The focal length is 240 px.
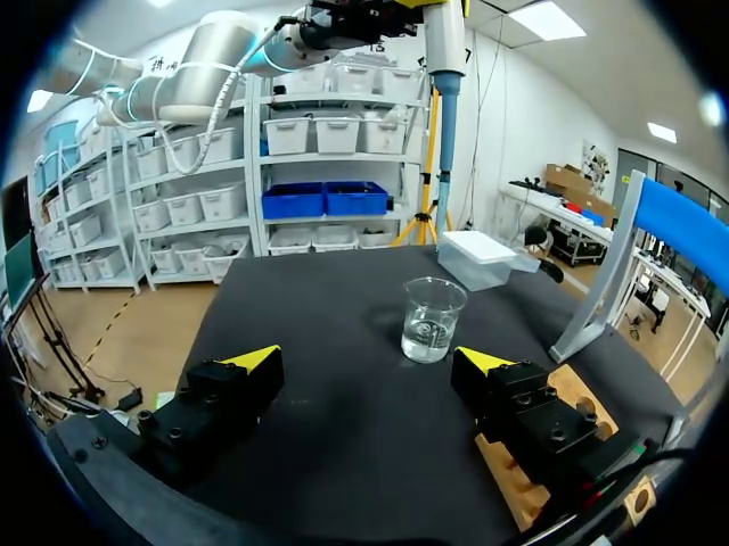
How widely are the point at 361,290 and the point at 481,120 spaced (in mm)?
2553

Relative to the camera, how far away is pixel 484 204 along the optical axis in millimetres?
2463

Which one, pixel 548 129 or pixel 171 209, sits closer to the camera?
pixel 171 209

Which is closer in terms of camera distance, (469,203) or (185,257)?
(185,257)

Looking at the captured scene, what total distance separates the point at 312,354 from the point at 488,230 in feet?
9.337

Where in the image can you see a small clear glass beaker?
(432, 322)

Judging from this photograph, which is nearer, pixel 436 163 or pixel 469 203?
pixel 436 163

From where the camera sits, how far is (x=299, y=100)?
1.235m

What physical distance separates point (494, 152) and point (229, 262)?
2.763 meters

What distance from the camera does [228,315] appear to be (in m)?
0.309

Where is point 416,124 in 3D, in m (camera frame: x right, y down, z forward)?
(0.406, -1.220, 1.798)

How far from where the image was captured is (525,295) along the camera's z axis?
38.2 cm

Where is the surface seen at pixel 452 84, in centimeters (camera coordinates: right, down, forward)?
(6.0, -13.0, 12.9)

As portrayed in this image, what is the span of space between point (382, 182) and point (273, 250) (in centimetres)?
114.1

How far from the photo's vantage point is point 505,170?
2324 mm

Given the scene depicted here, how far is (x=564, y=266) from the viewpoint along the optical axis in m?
2.274

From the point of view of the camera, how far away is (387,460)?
15.3cm

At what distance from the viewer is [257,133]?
4.116 ft
